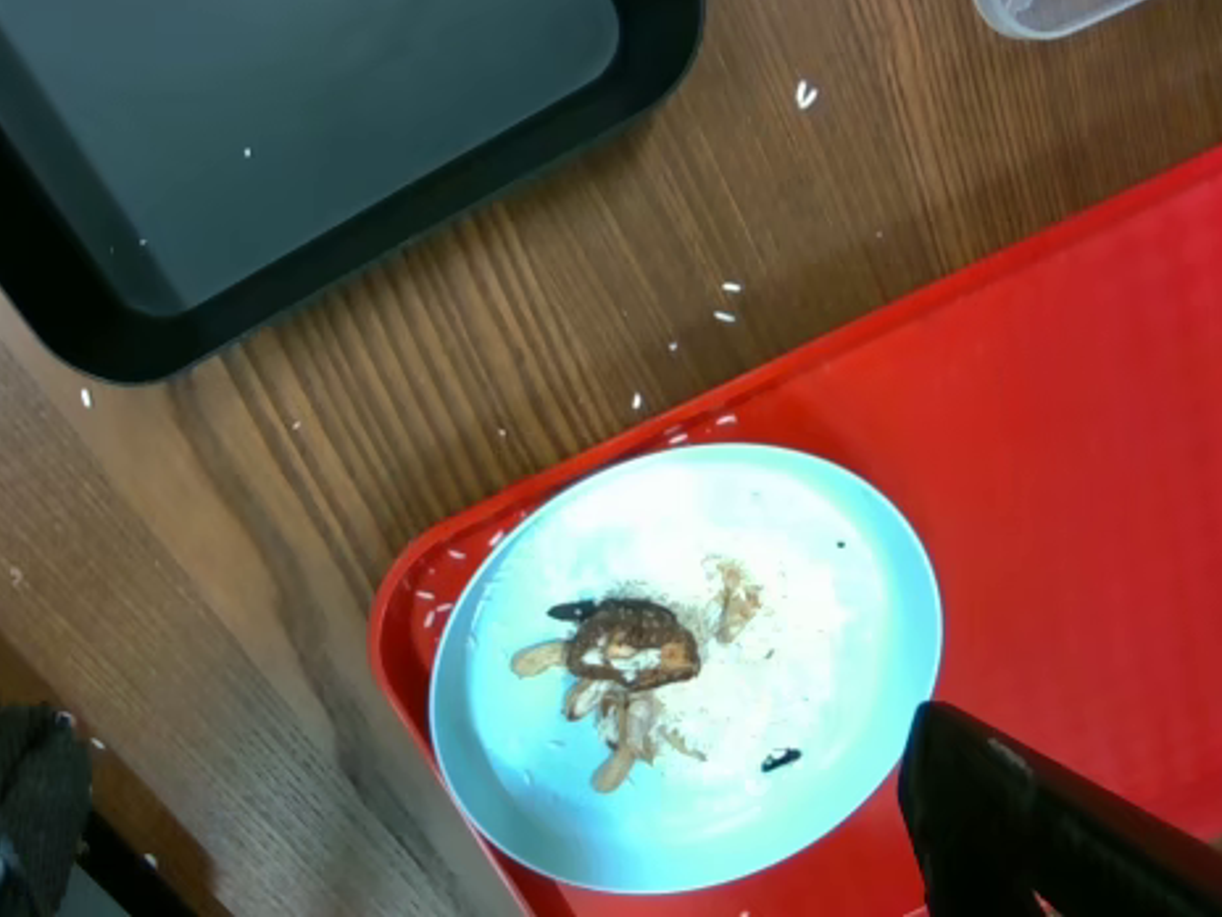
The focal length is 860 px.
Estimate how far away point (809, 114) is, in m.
0.261
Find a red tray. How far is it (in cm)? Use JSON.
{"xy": [1075, 401], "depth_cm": 30.4}
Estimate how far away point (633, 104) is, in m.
0.230
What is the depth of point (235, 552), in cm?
28.7
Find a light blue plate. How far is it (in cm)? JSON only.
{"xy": [670, 836], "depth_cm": 33.6}
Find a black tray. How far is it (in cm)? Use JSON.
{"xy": [132, 306], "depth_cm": 25.2}
